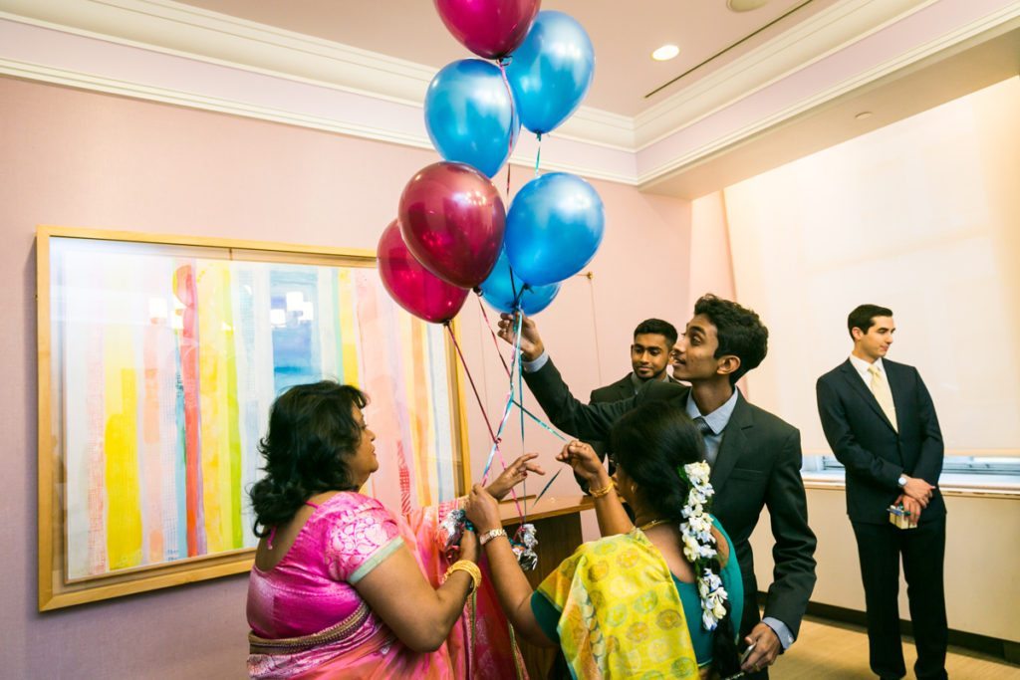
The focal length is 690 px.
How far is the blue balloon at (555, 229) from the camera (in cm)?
167.8
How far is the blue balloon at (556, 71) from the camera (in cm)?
182.9
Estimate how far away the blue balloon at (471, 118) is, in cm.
174.4
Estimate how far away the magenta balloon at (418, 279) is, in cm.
187.4
